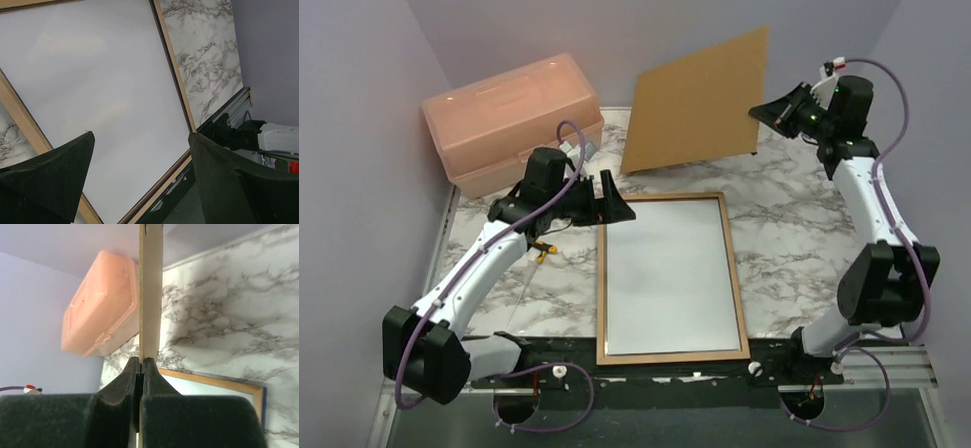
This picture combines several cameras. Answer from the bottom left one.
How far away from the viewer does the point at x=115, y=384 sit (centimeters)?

8.8 cm

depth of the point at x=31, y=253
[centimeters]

69.8 cm

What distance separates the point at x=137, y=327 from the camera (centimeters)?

66.2 cm

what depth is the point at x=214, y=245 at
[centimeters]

48.2 cm

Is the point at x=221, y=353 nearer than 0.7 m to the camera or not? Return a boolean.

true

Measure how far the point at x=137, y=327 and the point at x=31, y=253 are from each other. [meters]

0.505 m

